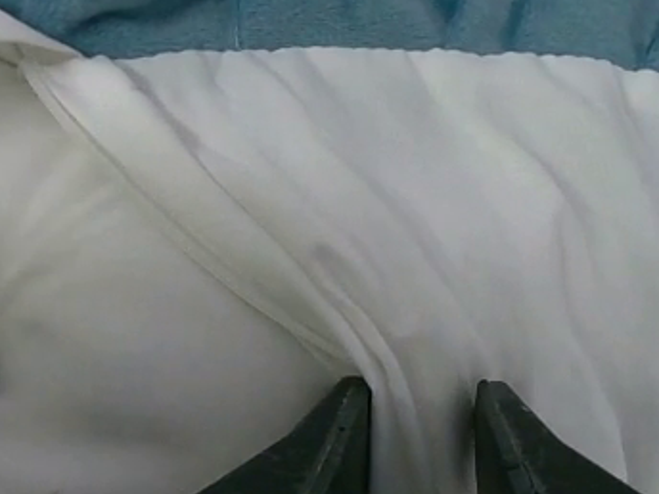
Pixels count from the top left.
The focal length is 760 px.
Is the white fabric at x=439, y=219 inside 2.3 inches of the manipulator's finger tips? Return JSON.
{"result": true}
